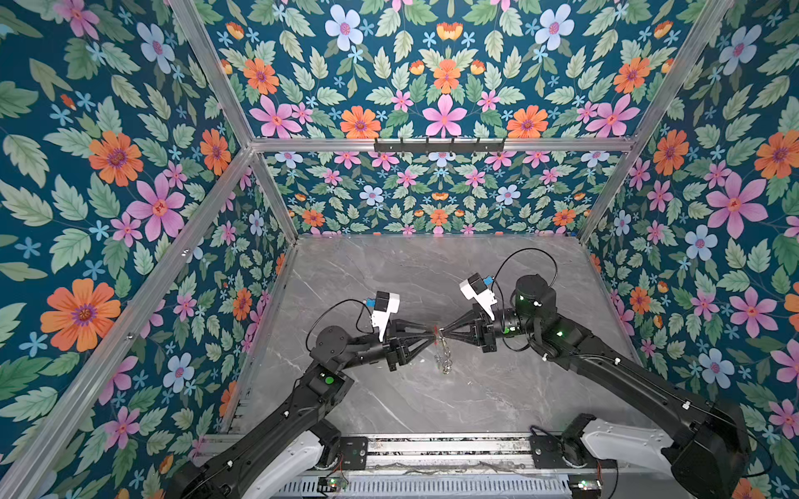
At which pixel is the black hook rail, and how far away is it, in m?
(477, 146), 0.938 m
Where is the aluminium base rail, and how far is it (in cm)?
(416, 452), 76.8 cm
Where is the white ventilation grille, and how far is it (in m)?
(292, 488), 0.715 m
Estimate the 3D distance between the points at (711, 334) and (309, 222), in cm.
129.0
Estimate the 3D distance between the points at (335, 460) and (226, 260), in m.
0.618
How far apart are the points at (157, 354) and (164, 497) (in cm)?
34.6
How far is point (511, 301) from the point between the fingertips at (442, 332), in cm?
15.5
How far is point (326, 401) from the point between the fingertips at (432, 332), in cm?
23.7
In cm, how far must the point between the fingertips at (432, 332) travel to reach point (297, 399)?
27.7
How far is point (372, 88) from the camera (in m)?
0.834
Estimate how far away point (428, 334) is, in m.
0.608
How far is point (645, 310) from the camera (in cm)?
94.2
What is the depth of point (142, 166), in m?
0.617
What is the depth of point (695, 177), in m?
0.764
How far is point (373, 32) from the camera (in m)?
0.734
